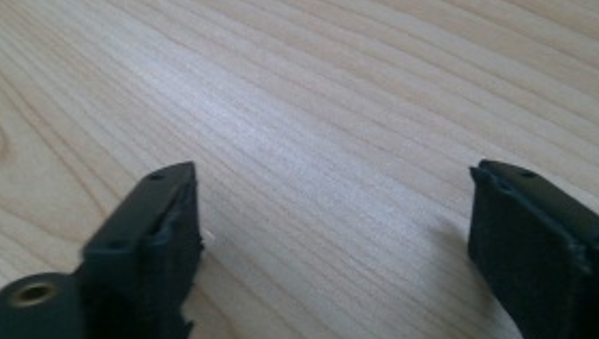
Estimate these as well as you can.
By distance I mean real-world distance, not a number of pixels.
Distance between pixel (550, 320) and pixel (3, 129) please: roughly 132 mm
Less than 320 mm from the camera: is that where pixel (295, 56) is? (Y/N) Y
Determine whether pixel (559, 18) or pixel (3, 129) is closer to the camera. pixel (3, 129)
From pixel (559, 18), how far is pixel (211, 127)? roughly 111 mm
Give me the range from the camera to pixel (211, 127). roughly 124 mm
